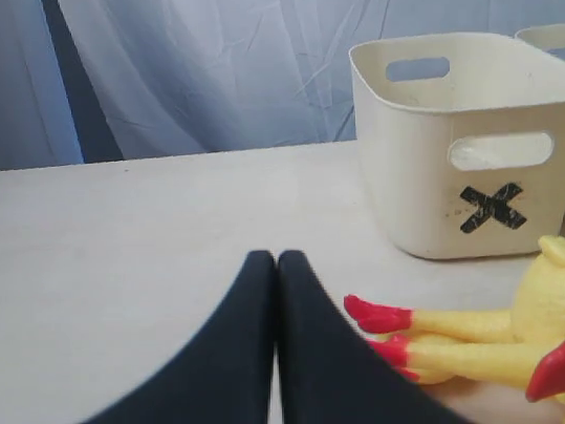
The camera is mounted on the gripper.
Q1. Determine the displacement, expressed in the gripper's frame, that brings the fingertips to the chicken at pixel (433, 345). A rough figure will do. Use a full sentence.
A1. Shift 4 in to the right, 6 in down and 6 in forward.

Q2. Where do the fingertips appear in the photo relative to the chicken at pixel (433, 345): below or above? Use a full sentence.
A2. In the photo, the fingertips are above the chicken at pixel (433, 345).

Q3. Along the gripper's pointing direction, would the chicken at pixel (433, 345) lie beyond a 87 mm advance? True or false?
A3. true

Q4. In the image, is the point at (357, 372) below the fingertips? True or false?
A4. True.

